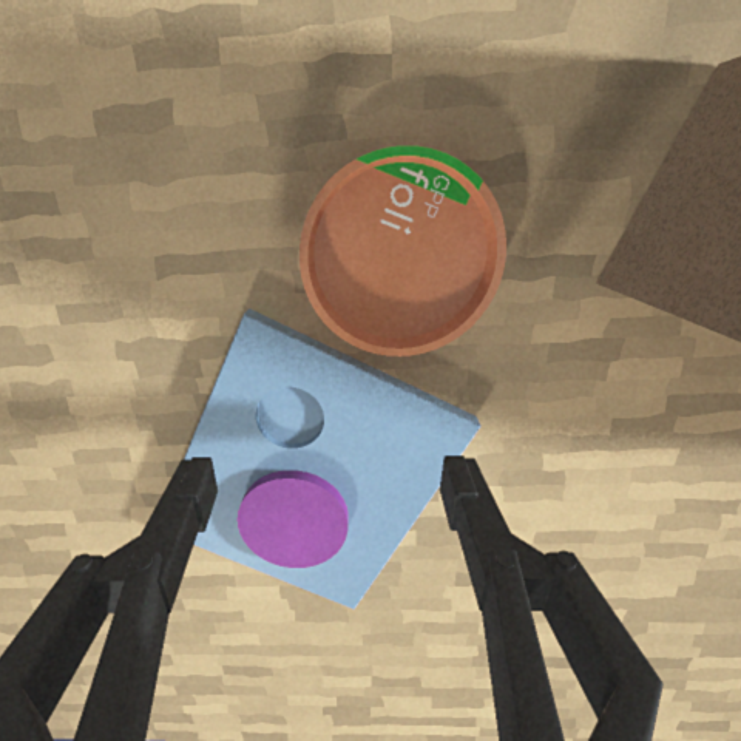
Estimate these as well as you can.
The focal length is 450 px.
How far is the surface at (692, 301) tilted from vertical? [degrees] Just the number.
0
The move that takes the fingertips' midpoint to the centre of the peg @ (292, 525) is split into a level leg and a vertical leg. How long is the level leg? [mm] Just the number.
49
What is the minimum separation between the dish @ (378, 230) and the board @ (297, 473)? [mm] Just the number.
8
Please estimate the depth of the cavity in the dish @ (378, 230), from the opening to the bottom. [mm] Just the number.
9
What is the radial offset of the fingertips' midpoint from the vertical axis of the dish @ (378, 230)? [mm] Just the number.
70
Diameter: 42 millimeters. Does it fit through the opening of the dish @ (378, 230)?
yes
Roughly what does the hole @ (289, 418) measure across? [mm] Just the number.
28
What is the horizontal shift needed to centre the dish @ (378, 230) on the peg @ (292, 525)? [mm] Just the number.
119
